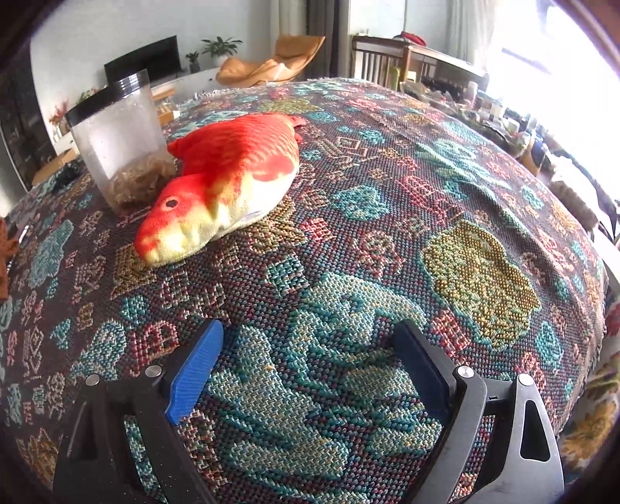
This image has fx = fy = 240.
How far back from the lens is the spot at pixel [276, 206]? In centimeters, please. 17.2 cm
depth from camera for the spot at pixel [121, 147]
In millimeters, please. 134 mm
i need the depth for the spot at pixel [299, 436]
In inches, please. 3.3 in
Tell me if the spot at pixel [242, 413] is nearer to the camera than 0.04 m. nope
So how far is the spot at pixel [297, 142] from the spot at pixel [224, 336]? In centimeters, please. 21.1 cm
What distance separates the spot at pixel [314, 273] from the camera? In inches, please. 5.4 in
